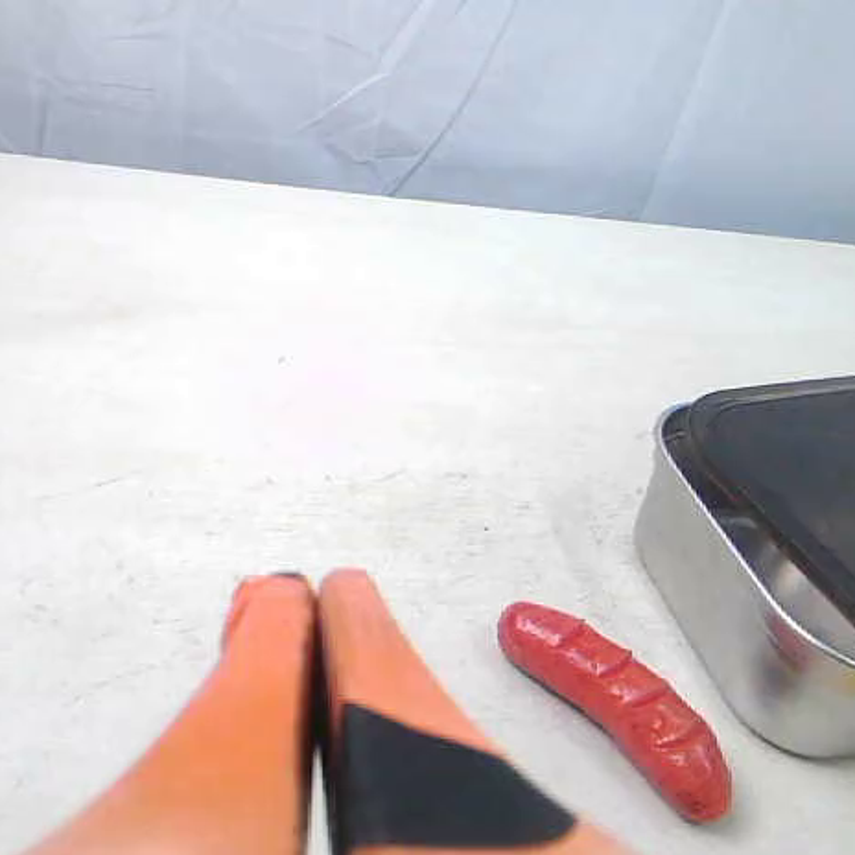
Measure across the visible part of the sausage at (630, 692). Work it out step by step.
Actual size ≈ 2.7 cm
Endpoints: (601, 727), (651, 670)
Size in the image = √((651 - 601)² + (727 - 670)²) = 76 px
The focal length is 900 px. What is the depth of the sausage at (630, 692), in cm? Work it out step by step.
Depth = focal length × actual size / size in the image = 900 × 2.7 / 76 = 32.0 cm
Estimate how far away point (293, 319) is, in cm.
53.0
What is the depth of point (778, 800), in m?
0.322
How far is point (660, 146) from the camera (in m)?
0.752
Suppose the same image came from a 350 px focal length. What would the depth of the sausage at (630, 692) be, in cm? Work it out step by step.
Depth = focal length × actual size / size in the image = 350 × 2.7 / 76 = 12.4 cm
